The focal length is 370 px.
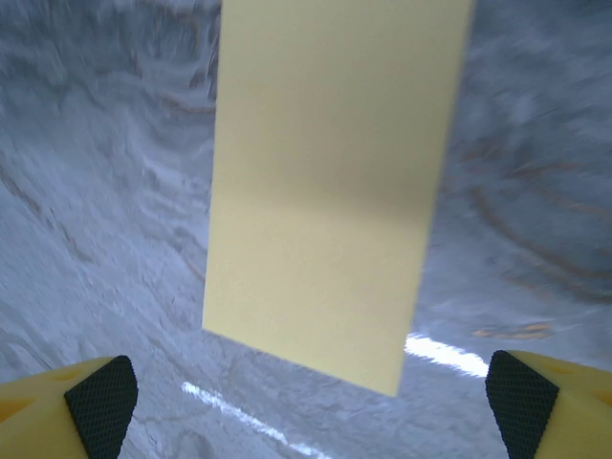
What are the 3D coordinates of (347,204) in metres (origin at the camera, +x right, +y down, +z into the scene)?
(0.015, -0.010, 0.143)

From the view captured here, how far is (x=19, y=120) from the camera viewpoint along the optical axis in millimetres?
232

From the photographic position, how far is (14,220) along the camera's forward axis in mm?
253

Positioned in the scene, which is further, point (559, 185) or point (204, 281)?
point (204, 281)

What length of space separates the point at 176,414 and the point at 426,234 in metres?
0.174

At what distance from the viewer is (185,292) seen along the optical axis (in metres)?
0.191

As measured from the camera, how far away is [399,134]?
131 millimetres

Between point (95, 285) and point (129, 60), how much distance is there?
0.430ft

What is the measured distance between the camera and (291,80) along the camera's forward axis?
0.145 m

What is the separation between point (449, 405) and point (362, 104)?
116 mm

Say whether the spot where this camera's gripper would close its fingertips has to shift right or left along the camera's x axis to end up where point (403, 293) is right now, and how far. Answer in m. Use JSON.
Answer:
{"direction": "right", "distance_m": 0.035}

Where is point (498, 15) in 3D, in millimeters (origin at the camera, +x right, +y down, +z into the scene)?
(58, -65, 112)

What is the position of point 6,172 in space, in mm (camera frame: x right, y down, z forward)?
(-202, -39, 248)

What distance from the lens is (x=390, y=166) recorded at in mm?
134

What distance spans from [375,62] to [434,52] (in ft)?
0.065

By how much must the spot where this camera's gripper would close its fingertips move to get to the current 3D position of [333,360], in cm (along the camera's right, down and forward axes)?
(1.0, 2.0, 6.5)

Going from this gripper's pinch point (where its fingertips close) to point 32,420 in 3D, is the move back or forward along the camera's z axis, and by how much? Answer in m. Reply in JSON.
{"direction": "back", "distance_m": 0.031}

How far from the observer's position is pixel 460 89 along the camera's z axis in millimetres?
120

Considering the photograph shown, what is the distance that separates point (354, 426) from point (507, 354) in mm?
95

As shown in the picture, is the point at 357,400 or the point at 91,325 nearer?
the point at 357,400

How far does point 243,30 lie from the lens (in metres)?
0.151

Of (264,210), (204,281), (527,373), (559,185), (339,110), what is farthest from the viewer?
(204,281)

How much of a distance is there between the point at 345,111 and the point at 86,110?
151mm

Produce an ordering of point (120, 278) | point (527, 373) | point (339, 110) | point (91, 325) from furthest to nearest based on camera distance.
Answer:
point (91, 325)
point (120, 278)
point (339, 110)
point (527, 373)

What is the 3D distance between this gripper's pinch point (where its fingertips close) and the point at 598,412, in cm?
5.7

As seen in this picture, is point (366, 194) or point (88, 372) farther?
point (366, 194)

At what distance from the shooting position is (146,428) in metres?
0.226
